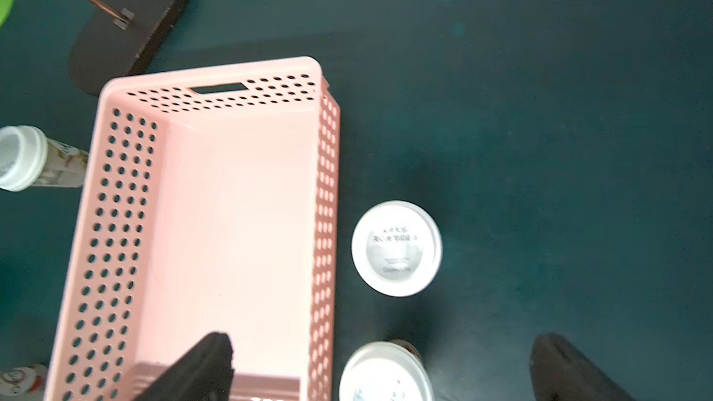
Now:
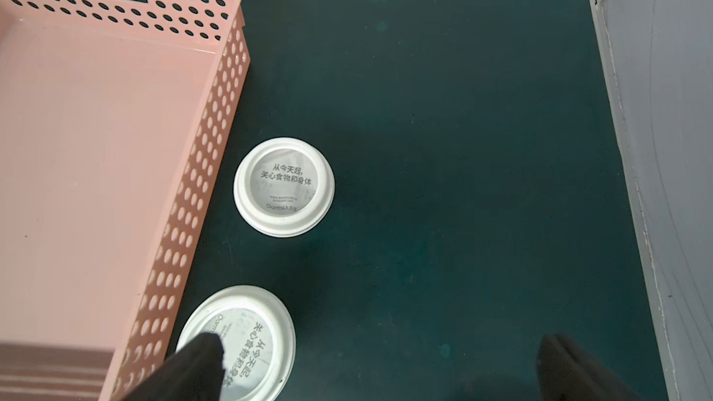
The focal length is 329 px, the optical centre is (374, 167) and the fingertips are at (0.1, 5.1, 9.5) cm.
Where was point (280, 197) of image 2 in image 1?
[393, 258]
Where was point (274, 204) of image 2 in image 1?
[390, 267]
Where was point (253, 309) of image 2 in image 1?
[391, 369]
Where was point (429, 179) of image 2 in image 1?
[539, 194]
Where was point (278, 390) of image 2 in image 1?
out of view
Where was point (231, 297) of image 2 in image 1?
[371, 359]
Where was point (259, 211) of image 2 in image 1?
[378, 276]
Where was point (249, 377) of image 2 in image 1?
out of view
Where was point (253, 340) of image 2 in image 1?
[397, 392]
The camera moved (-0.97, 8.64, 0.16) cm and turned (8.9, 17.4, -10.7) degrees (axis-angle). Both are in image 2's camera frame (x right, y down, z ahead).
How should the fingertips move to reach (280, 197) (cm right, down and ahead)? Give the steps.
In image 1: (393, 258)
Lens distortion: small
Corrected for the turn = (393, 258) rotated by (-8.9, -17.4, 10.7) degrees = (265, 313)
Shift in y = 313 − 197 = 116 px
Pixels from centre = 313 − 167 = 146 px
Depth = (focal length × move down − pixels from centre × move ahead) ÷ shift = (329 × 8.64 − 146 × 0.16) ÷ 116 = (2842.56 − 23.36) ÷ 116 = 2819.2 ÷ 116 = 24.3 cm
Right of the camera = (x − centre x) × depth ÷ focal length = (280 − 374) × 24.3 ÷ 329 = -6.9 cm
Down from the camera = (y − centre y) × depth ÷ focal length = (197 − 167) × 24.3 ÷ 329 = 2.2 cm
Offset = (right, down, depth) − fingertips = (-6.9, 2.2, 24.3) − (0.1, 5.1, 9.5) = (-7.0, -2.9, 14.8) cm
Between the fingers? no
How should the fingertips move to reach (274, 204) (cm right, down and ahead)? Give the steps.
In image 1: (390, 267)
Lens distortion: small
Corrected for the turn = (390, 267) rotated by (-8.9, -17.4, 10.7) degrees = (260, 323)
Shift in y = 323 − 204 = 119 px
Pixels from centre = 323 − 167 = 156 px
Depth = (focal length × move down − pixels from centre × move ahead) ÷ shift = (329 × 8.64 − 156 × 0.16) ÷ 119 = (2842.56 − 24.96) ÷ 119 = 2817.6 ÷ 119 = 23.7 cm
Right of the camera ≈ -7.2 cm
Down from the camera ≈ 2.5 cm
Offset = (right, down, depth) − fingertips = (-7.2, 2.5, 23.7) − (0.1, 5.1, 9.5) = (-7.3, -2.6, 14.2) cm
Between the fingers? no
